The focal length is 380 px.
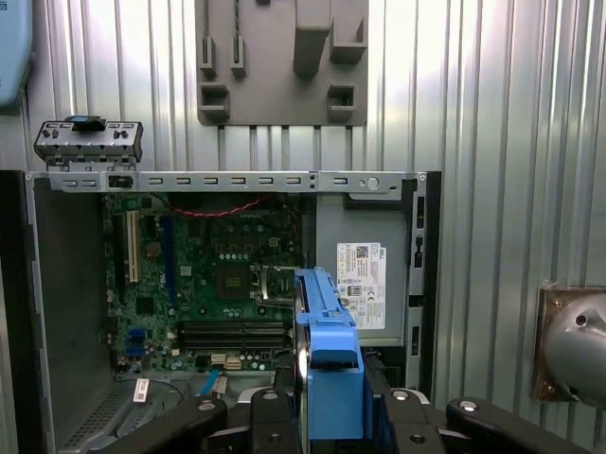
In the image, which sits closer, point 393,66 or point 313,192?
point 313,192

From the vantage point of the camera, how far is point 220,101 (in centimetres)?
43.8

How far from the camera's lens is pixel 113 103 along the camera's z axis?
1.495 ft

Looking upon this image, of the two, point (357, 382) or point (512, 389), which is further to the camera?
point (512, 389)

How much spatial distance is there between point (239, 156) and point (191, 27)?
16.3 centimetres

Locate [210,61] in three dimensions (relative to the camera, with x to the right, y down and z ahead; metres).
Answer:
(-0.105, -0.195, 0.425)

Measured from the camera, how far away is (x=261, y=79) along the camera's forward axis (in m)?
0.451

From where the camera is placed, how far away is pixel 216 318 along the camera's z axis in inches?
18.49

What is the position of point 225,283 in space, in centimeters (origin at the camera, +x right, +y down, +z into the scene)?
(-9.5, 6.4, 46.5)

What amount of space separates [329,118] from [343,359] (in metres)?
0.375

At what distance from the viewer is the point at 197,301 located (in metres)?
0.467

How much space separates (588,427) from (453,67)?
1.739 feet

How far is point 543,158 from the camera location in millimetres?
477

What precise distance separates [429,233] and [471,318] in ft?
0.823

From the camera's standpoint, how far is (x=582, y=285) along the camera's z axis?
1.635ft

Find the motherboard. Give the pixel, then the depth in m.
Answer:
[218, 284], 0.464 m

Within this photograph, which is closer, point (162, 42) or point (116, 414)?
point (116, 414)

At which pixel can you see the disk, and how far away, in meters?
[327, 350], 0.131 meters

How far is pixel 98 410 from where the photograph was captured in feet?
1.382
